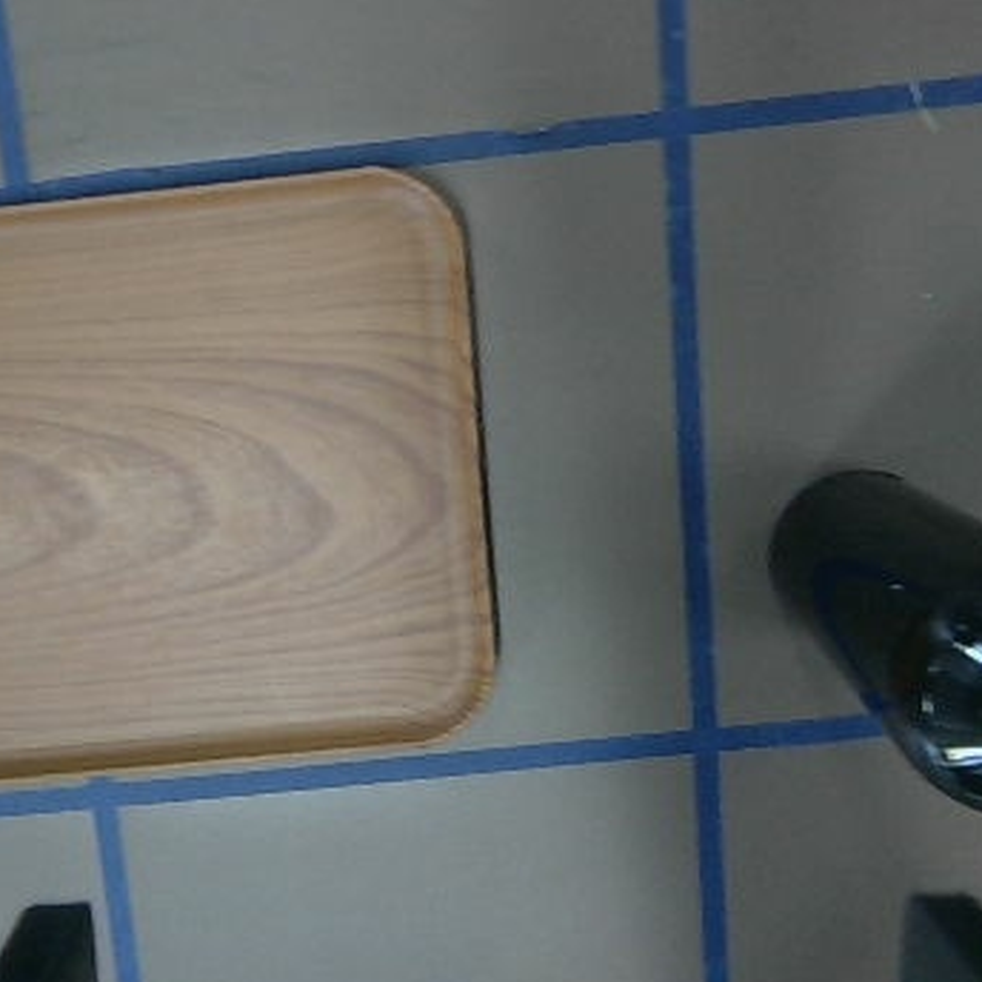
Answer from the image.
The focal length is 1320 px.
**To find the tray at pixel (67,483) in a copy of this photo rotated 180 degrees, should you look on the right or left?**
Right.

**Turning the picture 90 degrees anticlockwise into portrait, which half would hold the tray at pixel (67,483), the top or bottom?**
Bottom.

